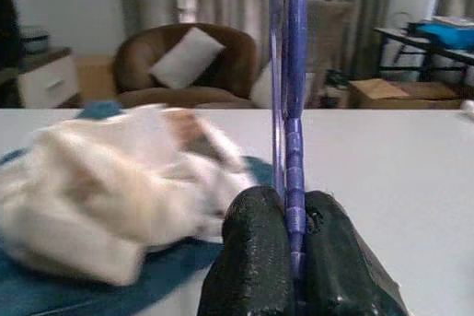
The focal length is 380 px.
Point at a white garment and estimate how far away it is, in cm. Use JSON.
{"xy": [99, 190], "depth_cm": 21.1}
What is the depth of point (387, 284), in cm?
6.5
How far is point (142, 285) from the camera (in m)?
0.25
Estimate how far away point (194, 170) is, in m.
0.27
